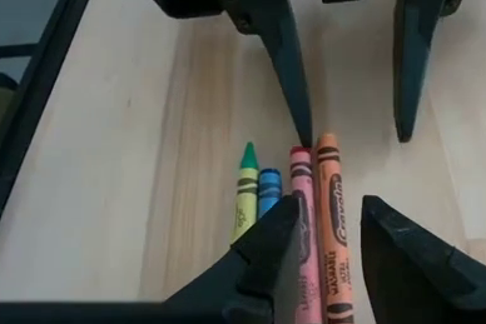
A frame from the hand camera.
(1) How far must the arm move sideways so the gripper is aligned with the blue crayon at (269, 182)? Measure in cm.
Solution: left by 2.1 centimetres
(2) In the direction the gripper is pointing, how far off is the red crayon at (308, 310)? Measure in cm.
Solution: 1.0 centimetres
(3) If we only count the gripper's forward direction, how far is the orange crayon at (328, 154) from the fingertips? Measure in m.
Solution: 0.058 metres
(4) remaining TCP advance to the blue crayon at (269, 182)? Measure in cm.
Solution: 5.0 centimetres
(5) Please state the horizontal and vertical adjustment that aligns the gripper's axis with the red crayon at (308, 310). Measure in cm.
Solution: left by 0.7 centimetres / down by 3.9 centimetres
